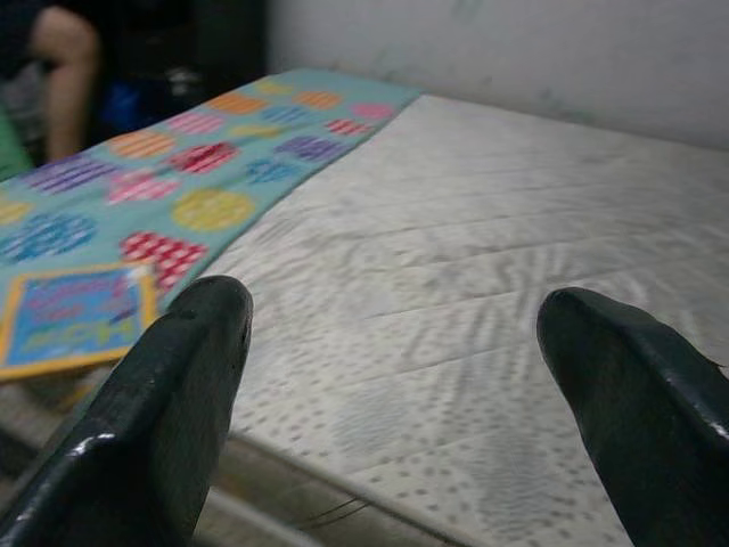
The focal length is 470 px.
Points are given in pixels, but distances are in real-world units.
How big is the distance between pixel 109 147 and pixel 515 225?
2.710 feet

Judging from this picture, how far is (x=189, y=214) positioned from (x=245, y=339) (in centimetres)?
72.1

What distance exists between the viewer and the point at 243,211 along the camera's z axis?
0.783 m

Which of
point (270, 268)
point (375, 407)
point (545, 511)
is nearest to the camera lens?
point (545, 511)

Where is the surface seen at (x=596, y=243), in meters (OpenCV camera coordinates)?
(0.398, -0.049, 0.807)

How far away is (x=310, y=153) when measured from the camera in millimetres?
1008

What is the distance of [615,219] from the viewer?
2.906 ft

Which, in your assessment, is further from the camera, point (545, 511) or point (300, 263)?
point (300, 263)

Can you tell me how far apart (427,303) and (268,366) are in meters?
0.231

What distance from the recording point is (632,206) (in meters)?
0.934

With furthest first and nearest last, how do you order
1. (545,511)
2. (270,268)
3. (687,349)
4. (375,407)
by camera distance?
(270,268)
(375,407)
(545,511)
(687,349)

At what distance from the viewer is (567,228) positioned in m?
0.839

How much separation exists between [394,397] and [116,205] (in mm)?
576

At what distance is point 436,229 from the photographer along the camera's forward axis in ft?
2.608

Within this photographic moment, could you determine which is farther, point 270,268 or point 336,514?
point 270,268

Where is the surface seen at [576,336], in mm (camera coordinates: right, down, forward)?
(40, 13, 89)

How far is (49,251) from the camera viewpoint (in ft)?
2.138

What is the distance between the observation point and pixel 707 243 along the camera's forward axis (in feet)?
2.777

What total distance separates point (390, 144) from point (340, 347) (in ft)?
2.232

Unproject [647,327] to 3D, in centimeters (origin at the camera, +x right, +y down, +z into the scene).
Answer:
(4.5, 0.9, 7.5)

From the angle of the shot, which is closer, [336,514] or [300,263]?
[336,514]

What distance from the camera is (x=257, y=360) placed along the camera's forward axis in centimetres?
52.3

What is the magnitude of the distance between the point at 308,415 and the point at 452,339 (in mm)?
207
